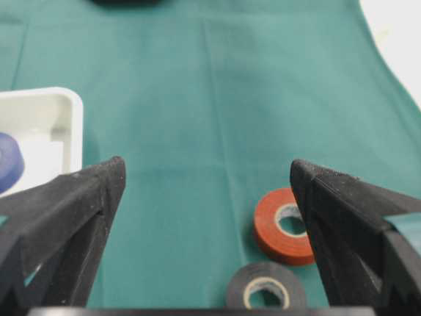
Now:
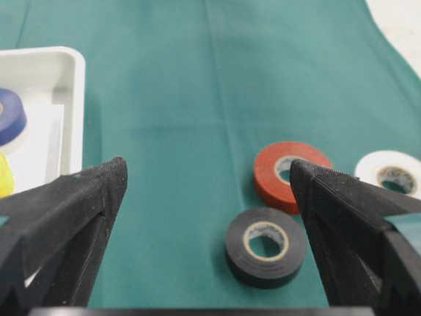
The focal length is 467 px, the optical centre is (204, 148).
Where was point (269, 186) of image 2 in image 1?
[269, 237]
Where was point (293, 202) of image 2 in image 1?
[294, 255]
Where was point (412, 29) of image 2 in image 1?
[414, 56]
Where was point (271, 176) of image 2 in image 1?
[272, 227]
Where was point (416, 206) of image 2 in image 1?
on the gripper
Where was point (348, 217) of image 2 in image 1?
on the gripper
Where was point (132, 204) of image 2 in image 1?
[132, 256]
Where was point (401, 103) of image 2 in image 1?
[402, 140]
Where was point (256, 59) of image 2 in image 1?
[256, 93]
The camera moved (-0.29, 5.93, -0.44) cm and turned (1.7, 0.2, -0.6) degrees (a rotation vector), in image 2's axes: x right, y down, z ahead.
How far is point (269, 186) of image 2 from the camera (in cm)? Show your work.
In image 1: (269, 237)
Lens distortion: small
With the camera's turn undone = (269, 237) rotated by (-1.7, -0.2, 0.6) degrees = (267, 252)
Disparity in y = 252 - 186 = 66 px
Pixels from centre = 252 - 148 = 104 px
Depth = (focal length × move down - pixels from centre × move ahead) / disparity = (467 × 5.93 - 104 × (-0.44)) / 66 = (2769.31 - (-45.76)) / 66 = 2815.07 / 66 = 42.7 cm
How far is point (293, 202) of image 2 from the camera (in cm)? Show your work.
In image 1: (294, 255)
Lens distortion: small
With the camera's turn undone = (294, 255) rotated by (-1.7, -0.2, 0.6) degrees = (292, 271)
Disparity in y = 271 - 202 = 69 px
Pixels from centre = 271 - 148 = 123 px
Depth = (focal length × move down - pixels from centre × move ahead) / disparity = (467 × 5.93 - 123 × (-0.44)) / 69 = (2769.31 - (-54.12)) / 69 = 2823.43 / 69 = 40.9 cm
